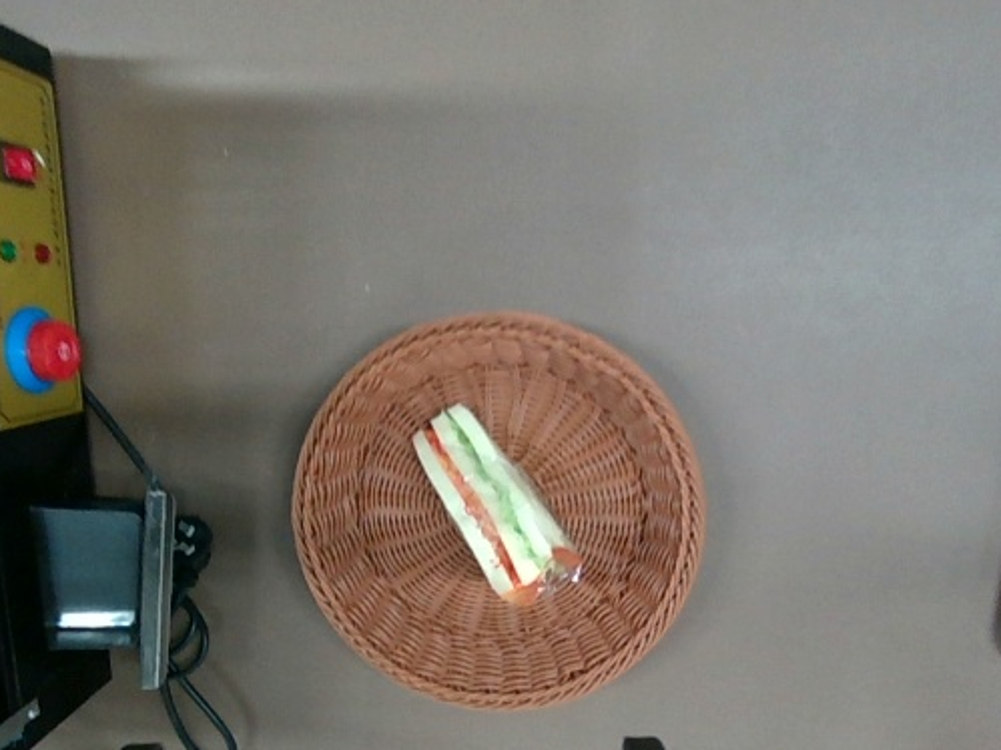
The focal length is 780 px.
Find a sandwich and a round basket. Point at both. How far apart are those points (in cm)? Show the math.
Sandwich: at (518, 542), depth ≈ 49.2 cm
Round basket: at (598, 438), depth ≈ 57.4 cm
Gap across the image ≈ 9.3 cm
Depth gap = 57.4 - 49.2 = 8.2 cm
Distance = √(gap across the image² + depth gap²) = √(9.3² + 8.2²) = 12.4 cm
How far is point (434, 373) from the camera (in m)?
0.569
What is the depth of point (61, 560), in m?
0.566
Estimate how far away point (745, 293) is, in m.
0.559
